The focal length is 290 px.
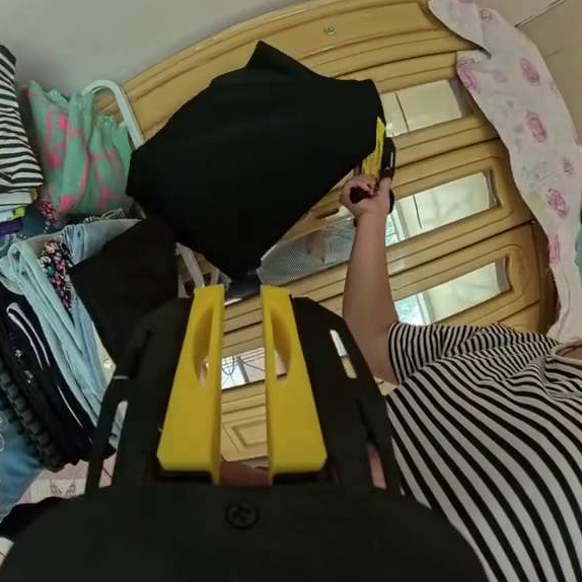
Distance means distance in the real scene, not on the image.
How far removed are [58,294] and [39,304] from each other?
3.8 centimetres

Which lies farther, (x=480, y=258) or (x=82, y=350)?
(x=480, y=258)

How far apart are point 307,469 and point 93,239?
45.0cm

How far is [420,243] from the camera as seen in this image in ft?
4.023

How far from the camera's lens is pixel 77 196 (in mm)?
589

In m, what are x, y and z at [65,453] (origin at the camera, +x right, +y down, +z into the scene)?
(-0.478, 0.359, 0.427)

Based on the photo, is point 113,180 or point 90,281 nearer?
point 90,281

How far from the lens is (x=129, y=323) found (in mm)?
376

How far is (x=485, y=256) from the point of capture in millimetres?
1175

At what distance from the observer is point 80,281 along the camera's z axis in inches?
12.22

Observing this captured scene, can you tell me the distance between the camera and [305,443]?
6.6 centimetres

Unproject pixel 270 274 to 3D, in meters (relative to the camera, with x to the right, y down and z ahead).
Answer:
(-0.096, -0.078, 1.326)

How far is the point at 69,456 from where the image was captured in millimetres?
434

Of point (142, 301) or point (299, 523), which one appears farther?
point (142, 301)

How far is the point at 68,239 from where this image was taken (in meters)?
0.376

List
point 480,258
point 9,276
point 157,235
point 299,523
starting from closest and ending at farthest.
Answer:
point 299,523, point 9,276, point 157,235, point 480,258

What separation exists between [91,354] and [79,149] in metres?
0.562

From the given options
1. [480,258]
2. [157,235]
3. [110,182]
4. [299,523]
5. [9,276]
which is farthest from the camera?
[480,258]

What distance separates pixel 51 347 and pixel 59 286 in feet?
0.352

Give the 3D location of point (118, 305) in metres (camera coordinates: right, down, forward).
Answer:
(-0.249, 0.020, 0.361)

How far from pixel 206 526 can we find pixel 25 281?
0.489m

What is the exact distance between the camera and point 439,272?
1234 mm

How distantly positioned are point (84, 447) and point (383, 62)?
167.9 centimetres
